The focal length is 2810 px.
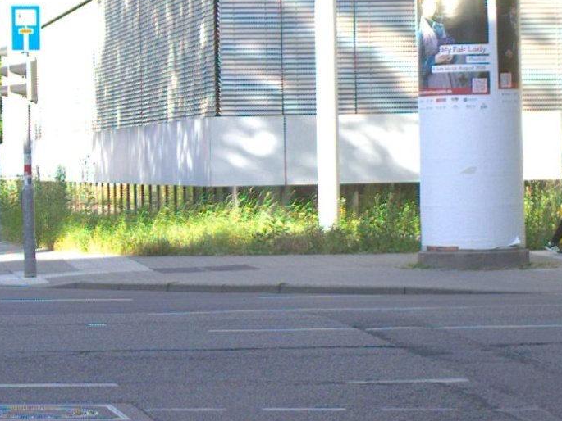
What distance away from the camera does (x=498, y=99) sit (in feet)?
119

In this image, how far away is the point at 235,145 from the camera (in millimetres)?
46826

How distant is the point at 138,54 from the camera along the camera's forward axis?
204 feet

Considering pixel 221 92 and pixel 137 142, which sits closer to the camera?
pixel 221 92

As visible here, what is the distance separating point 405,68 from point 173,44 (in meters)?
9.39

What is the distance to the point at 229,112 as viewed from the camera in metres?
48.3

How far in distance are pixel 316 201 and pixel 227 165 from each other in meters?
1.68

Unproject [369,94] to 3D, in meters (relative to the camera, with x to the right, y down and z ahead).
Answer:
(1.49, -1.94, 47.47)

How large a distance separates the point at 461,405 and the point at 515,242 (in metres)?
18.9

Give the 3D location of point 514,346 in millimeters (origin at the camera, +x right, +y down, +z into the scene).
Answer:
(1844, 1067, 22440)

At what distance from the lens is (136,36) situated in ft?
204

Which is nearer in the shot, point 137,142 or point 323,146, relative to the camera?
point 323,146

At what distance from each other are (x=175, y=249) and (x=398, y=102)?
777 cm

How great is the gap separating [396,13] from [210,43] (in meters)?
4.50

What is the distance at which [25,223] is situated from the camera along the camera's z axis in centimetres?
5002

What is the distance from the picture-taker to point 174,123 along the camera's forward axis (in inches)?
2164

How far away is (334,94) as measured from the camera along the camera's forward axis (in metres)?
47.3

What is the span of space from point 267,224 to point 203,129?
30.5 ft

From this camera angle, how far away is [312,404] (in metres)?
17.4

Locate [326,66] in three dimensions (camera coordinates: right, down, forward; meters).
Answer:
(0.77, -2.40, 47.30)
